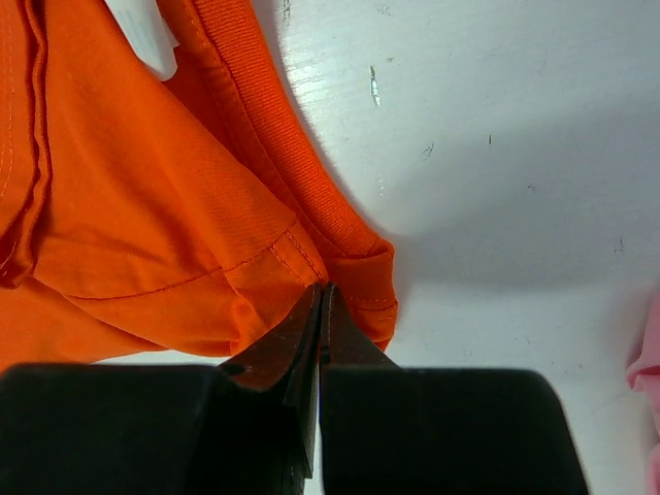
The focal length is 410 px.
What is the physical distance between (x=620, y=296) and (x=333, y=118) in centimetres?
12.2

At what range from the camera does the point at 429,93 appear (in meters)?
0.132

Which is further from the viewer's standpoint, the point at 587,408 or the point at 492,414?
the point at 587,408

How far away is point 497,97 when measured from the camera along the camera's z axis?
0.129 metres

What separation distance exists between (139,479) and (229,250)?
0.398 ft

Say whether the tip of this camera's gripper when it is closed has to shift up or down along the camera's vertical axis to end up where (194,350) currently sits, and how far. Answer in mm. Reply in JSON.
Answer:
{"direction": "down", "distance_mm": 27}

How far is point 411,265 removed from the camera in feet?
0.512

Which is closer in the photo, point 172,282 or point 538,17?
point 538,17

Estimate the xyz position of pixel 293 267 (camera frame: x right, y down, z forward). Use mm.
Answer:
(-16, 8, 149)

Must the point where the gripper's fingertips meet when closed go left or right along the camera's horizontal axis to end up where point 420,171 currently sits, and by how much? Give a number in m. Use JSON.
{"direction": "right", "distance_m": 0.034}

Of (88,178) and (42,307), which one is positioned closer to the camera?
(88,178)

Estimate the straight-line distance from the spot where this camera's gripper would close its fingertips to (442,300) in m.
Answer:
0.048

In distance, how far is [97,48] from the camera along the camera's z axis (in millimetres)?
130

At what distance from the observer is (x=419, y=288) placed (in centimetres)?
15.9

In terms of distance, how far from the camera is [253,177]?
0.464 ft

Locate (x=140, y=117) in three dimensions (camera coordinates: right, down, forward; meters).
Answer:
(-0.067, -0.044, 0.137)

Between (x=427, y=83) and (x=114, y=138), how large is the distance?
11.1 cm

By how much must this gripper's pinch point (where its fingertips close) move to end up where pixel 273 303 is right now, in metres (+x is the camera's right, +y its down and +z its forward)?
(-0.019, 0.004, 0.006)

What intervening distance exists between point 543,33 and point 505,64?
1.3cm

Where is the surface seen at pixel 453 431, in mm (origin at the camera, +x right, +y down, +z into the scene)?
(9, 14, 31)

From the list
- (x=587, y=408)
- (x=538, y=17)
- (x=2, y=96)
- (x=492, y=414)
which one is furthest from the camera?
(x=587, y=408)

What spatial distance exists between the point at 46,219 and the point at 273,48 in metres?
0.118

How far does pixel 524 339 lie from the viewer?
0.160 m

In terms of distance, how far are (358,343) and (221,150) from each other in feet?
0.275

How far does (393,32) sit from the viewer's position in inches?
4.99

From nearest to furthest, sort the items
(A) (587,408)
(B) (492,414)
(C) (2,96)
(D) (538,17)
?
(B) (492,414)
(D) (538,17)
(C) (2,96)
(A) (587,408)

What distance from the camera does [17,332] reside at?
19.5cm
